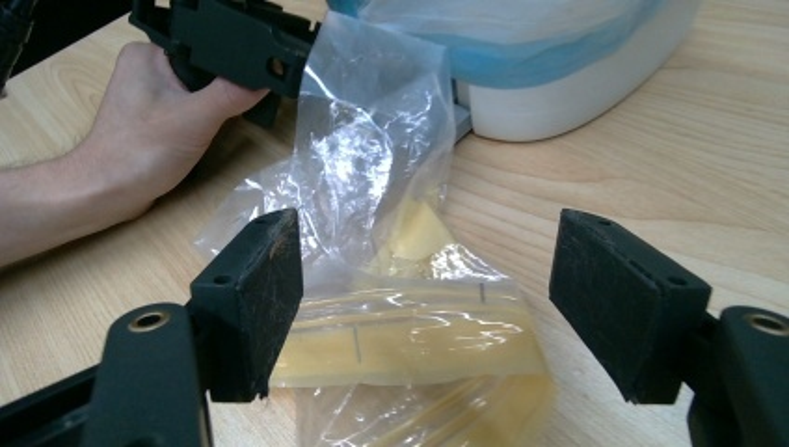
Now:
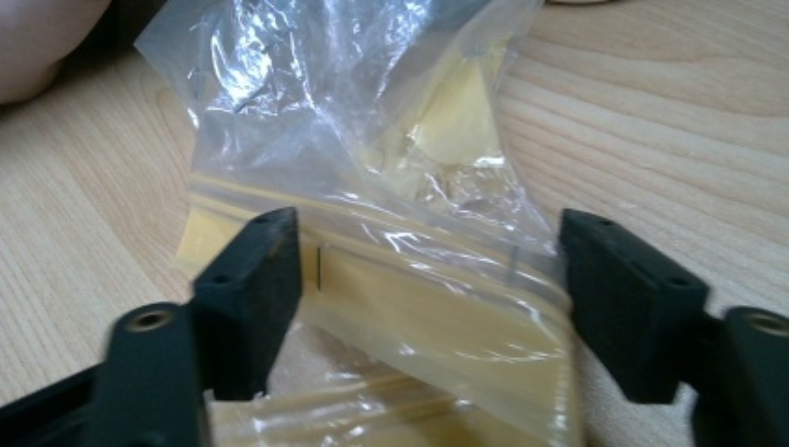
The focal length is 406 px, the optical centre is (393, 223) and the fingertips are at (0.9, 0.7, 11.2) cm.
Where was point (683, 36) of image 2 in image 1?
[591, 164]
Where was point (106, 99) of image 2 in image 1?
[191, 217]
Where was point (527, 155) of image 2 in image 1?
[484, 251]
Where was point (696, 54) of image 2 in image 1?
[599, 177]
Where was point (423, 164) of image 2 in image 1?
[406, 266]
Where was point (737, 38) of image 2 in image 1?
[626, 165]
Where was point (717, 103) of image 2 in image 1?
[612, 211]
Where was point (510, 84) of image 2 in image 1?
[474, 201]
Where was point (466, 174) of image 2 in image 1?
[436, 260]
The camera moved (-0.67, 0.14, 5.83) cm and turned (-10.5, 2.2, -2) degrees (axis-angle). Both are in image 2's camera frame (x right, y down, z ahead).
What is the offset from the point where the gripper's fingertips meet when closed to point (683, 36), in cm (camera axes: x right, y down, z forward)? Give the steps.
In image 1: (591, 164)
Lens distortion: small
Corrected for the turn = (591, 164) rotated by (10.5, -2.2, 2) degrees = (583, 94)
Disparity in x = 583 − 683 = -100 px
Pixels from centre = 583 − 393 = 190 px
Depth = (focal length × move right − pixels from centre × move ahead) ÷ disparity = (406 × (-0.67) − 190 × 5.83) ÷ (-100) = (-272.02 − 1107.7) ÷ (-100) = -1379.72 ÷ (-100) = 13.8 cm
Right of the camera = (x − centre x) × depth ÷ focal length = (683 − 393) × 13.8 ÷ 406 = 9.9 cm
Down from the camera = (y − centre y) × depth ÷ focal length = (36 − 223) × 13.8 ÷ 406 = -6.4 cm
From the fingertips = (right, down, depth) − fingertips = (9.9, -6.4, 13.8) − (0.9, 0.7, 11.2) = (9.0, -7.1, 2.6) cm
Between the fingers? no
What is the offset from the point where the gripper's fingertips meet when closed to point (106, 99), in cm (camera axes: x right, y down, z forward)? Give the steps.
In image 1: (191, 217)
Lens distortion: small
Corrected for the turn = (191, 217) rotated by (10.5, -2.2, 2) degrees = (168, 133)
Disparity in x = 168 − 106 = 62 px
Pixels from centre = 168 − 393 = -225 px
Depth = (focal length × move right − pixels from centre × move ahead) ÷ disparity = (406 × (-0.67) − (-225) × 5.83) ÷ 62 = (-272.02 − (-1311.75)) ÷ 62 = 1039.73 ÷ 62 = 16.8 cm
Right of the camera = (x − centre x) × depth ÷ focal length = (106 − 393) × 16.8 ÷ 406 = -11.9 cm
Down from the camera = (y − centre y) × depth ÷ focal length = (99 − 223) × 16.8 ÷ 406 = -5.1 cm
From the fingertips = (right, down, depth) − fingertips = (-11.9, -5.1, 16.8) − (0.9, 0.7, 11.2) = (-12.8, -5.8, 5.6) cm
Between the fingers? no
